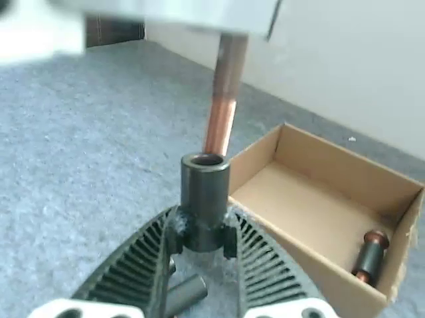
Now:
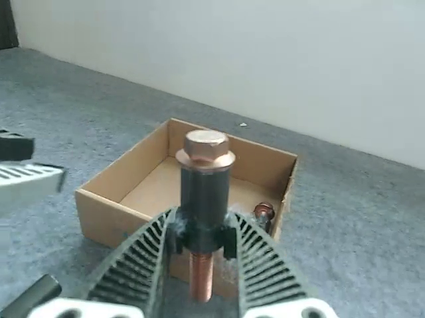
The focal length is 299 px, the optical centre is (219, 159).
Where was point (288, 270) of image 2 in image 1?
on the gripper
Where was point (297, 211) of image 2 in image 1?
[414, 247]
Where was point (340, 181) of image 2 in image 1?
out of view
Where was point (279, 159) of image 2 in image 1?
[400, 185]
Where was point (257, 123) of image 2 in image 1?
[369, 140]
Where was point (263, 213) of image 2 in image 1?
[376, 242]
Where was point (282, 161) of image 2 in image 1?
[404, 189]
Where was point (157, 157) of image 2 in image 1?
[264, 159]
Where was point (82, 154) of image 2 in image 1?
[194, 145]
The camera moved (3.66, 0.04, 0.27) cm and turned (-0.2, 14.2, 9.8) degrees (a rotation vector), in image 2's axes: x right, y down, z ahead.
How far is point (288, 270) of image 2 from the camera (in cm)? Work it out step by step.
In image 1: it moves with the camera, so can't triangulate
Depth by eye ≈ 8.9 cm
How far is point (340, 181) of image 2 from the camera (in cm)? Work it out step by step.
In image 1: out of view, so can't triangulate
Depth by eye ≈ 37.1 cm
